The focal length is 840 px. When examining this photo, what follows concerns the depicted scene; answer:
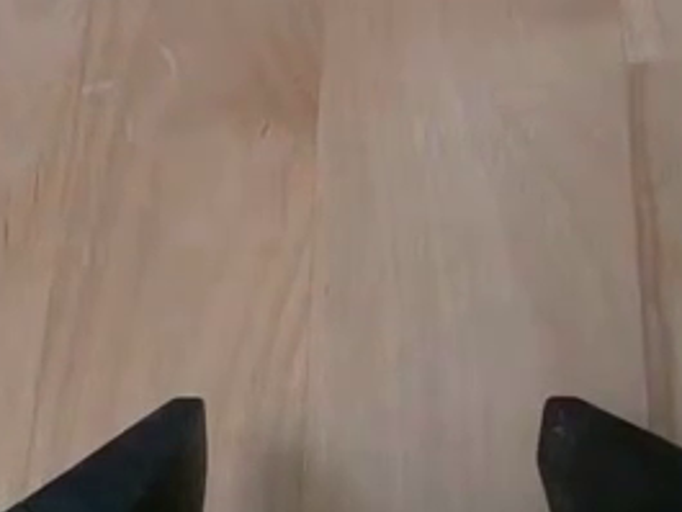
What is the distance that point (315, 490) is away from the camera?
0.116 metres

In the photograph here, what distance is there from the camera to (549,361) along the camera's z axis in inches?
4.46

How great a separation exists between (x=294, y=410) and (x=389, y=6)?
2.62 inches

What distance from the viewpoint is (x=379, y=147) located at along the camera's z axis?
13.0 cm

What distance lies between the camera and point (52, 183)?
14.5 centimetres

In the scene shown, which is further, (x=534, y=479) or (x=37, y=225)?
(x=37, y=225)

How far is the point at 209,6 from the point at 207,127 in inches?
0.92

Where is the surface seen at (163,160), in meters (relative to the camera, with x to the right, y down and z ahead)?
(-0.030, -0.016, 0.140)

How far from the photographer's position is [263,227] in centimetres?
13.1

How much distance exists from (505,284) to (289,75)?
0.165 feet

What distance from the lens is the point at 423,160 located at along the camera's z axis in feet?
0.418

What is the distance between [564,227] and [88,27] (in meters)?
0.093

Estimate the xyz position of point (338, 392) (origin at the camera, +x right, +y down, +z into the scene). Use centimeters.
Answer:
(-0.1, 2.0, 12.0)

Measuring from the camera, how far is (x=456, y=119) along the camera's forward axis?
128 millimetres

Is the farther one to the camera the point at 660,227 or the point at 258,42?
the point at 258,42

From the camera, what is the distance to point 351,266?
12.5 centimetres

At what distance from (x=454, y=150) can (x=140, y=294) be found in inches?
2.14

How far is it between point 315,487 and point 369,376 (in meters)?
0.017

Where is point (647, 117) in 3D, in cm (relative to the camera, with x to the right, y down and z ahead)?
(4.3, -1.9, 12.0)

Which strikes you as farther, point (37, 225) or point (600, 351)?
point (37, 225)

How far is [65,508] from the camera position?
7.2 centimetres
